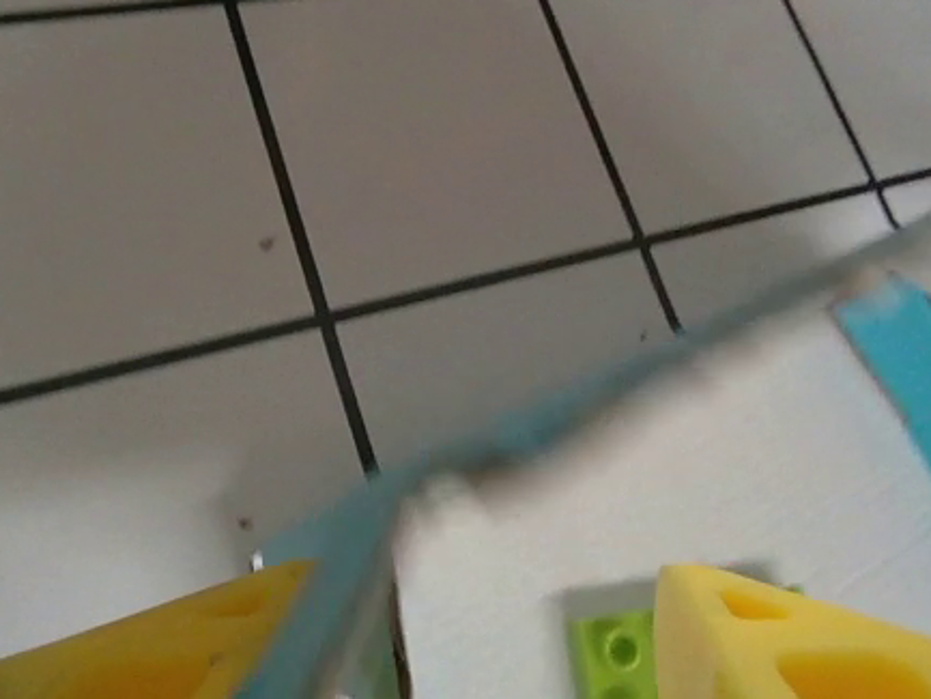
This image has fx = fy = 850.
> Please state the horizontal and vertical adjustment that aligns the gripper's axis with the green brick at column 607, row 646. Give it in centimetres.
right: 2.9 cm, down: 9.6 cm
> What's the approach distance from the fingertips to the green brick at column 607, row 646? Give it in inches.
3.1 in
